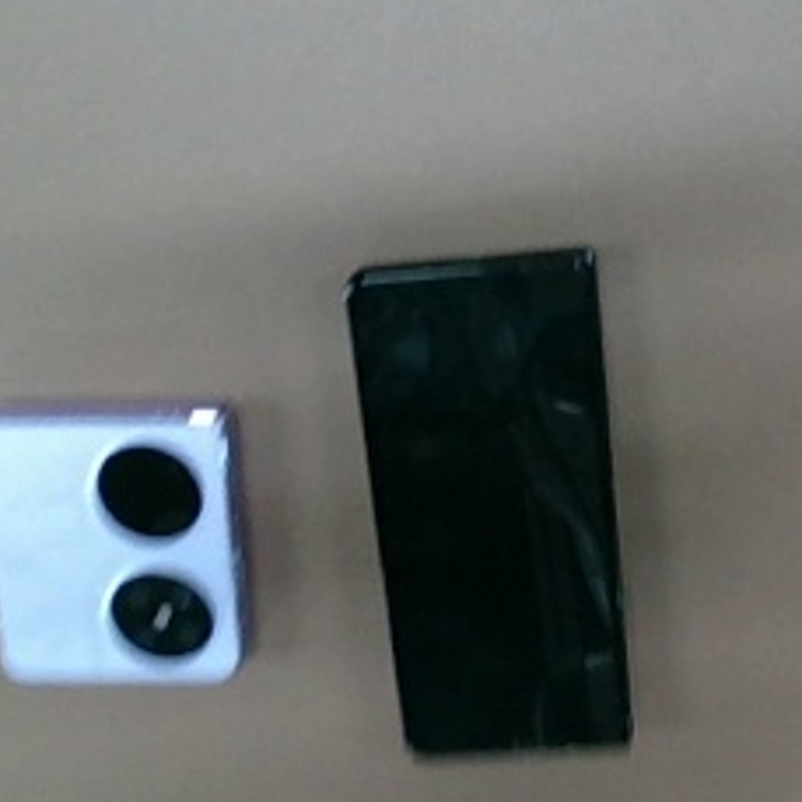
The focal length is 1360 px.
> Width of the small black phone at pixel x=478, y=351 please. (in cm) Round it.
about 7 cm
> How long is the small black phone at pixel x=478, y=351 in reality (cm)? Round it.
about 15 cm
